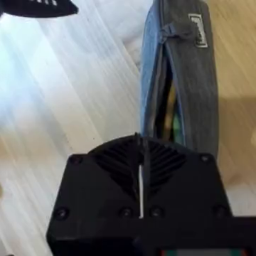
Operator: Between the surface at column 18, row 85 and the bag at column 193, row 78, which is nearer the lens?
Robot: the bag at column 193, row 78
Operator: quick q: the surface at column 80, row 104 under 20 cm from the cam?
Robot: no
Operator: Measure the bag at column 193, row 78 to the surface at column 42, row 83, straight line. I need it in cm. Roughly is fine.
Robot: 23 cm
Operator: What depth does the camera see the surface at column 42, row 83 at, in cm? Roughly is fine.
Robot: 38 cm
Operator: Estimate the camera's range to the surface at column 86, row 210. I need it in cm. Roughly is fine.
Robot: 11 cm
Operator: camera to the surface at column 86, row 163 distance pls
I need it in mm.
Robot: 144 mm
